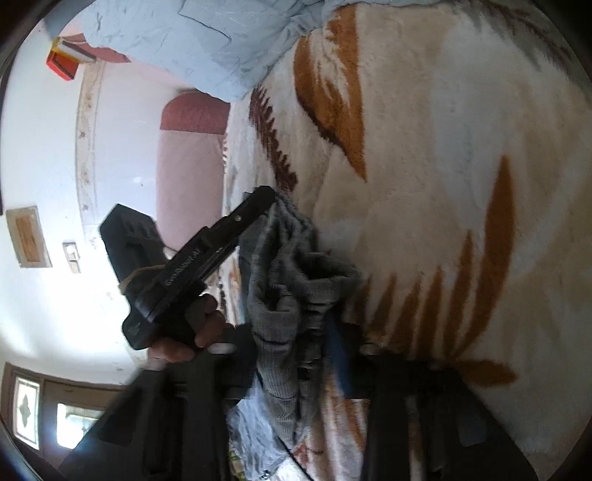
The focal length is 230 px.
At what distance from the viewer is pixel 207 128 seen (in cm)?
45.3

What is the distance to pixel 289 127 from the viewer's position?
16.9cm

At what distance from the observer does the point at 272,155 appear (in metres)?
0.208

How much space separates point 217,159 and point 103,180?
1.818 feet

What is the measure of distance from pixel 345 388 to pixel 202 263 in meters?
0.107

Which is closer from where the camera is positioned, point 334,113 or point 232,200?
point 334,113

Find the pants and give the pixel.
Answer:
[281,296]

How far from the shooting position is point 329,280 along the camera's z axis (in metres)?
0.101

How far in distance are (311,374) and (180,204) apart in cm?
55.4

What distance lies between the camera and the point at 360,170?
0.099 meters

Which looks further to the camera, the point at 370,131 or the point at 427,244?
the point at 370,131

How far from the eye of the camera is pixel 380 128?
0.082m

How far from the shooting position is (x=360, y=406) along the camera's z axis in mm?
94

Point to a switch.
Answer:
(70, 255)

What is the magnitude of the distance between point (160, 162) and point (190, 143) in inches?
4.90

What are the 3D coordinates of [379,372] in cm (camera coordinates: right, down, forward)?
(2.8, 4.1, 6.3)

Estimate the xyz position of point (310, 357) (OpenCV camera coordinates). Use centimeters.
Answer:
(0.8, 5.9, 11.1)

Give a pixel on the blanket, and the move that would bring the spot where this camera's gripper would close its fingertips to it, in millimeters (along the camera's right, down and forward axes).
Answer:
(463, 167), offset (50, -61, -77)

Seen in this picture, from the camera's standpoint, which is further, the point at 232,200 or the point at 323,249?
the point at 232,200

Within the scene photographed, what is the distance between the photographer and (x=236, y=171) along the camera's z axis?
1.128 feet
